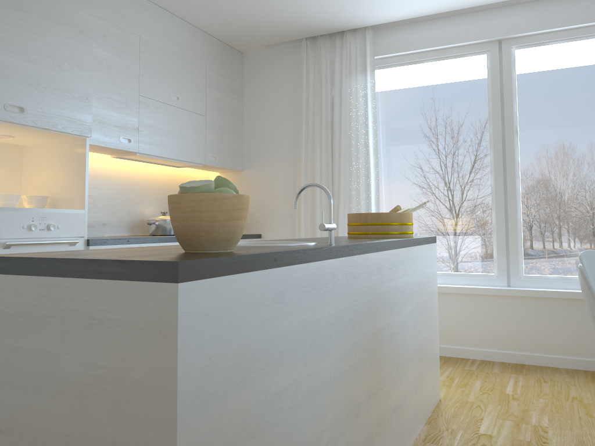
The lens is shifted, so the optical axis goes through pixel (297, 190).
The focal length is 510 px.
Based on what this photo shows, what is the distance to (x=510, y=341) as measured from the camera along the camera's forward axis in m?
3.81

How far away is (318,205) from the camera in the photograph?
14.6ft

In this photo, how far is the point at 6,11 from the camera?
258 cm

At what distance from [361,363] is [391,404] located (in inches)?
17.5

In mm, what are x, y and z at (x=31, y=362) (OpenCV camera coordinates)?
(-562, 363, 1085)

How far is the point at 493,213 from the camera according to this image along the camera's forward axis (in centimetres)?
399

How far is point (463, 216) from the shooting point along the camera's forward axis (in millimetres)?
4098

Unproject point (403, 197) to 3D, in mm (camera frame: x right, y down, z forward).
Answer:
(891, 60, 4323)

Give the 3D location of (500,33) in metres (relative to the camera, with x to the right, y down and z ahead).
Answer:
(1.57, -1.21, 3.97)

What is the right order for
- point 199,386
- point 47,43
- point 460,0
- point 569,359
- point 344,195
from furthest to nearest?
point 344,195
point 460,0
point 569,359
point 47,43
point 199,386

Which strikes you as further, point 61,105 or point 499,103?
point 499,103

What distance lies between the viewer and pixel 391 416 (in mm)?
2108

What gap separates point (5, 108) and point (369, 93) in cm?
276

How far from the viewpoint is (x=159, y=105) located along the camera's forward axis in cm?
389

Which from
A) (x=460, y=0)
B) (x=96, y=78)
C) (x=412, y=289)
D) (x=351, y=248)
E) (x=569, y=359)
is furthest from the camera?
(x=460, y=0)

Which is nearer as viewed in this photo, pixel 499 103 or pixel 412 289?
pixel 412 289

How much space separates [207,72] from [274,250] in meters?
3.39

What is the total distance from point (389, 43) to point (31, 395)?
154 inches

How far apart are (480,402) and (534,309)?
110 cm

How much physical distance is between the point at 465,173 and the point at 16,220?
3165 millimetres

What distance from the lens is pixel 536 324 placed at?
3.74 metres

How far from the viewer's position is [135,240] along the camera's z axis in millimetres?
3330

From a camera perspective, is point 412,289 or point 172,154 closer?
point 412,289
